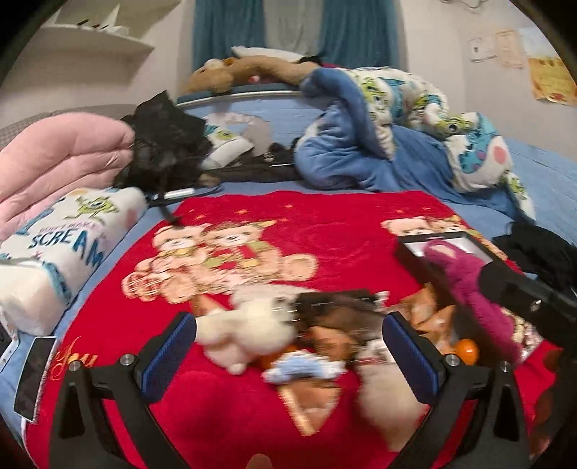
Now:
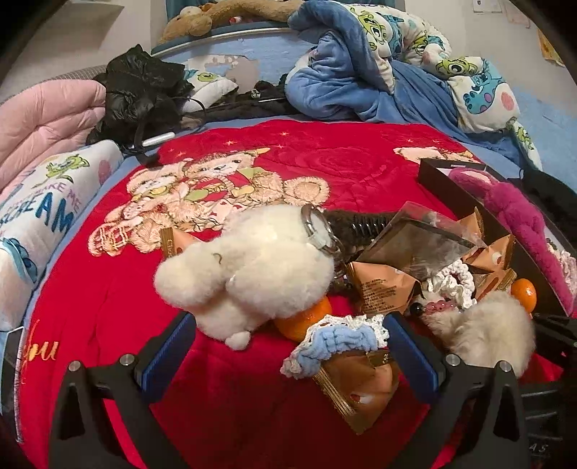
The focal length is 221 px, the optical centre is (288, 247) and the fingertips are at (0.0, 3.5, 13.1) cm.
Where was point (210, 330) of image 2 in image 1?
[218, 361]
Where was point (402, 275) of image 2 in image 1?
[343, 337]
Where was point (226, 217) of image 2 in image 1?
[235, 286]
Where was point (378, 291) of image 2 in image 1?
[325, 346]
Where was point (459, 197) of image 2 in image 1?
[422, 271]
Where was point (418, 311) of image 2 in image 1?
[353, 362]
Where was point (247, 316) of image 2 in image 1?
[243, 354]
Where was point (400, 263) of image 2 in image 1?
[347, 329]
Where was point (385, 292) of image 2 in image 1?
[329, 346]
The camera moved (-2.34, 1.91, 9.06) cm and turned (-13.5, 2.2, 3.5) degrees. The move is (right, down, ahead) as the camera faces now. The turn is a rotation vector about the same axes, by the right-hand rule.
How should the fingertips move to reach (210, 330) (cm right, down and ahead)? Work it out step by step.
In image 1: (218, 361)
Lens distortion: too large to triangulate
Estimated depth ~ 12.4 cm
Right of the camera ~ -4.9 cm
Down from the camera ~ 5.2 cm
Offset = (right, down, depth) - fingertips = (-4.9, 5.2, 12.4) - (0.0, 3.5, 13.1) = (-4.9, 1.7, -0.7) cm
Would closing now pinch that exact spot? maybe
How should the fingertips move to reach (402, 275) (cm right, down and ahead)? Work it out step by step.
In image 1: (343, 337)
Lens distortion: too large to triangulate
Estimated depth ~ 12.4 cm
Right of the camera ~ 7.0 cm
Down from the camera ~ 1.7 cm
Offset = (right, down, depth) - fingertips = (7.0, 1.7, 12.4) - (0.0, 3.5, 13.1) = (7.0, -1.8, -0.7) cm
Would closing now pinch that exact spot? no
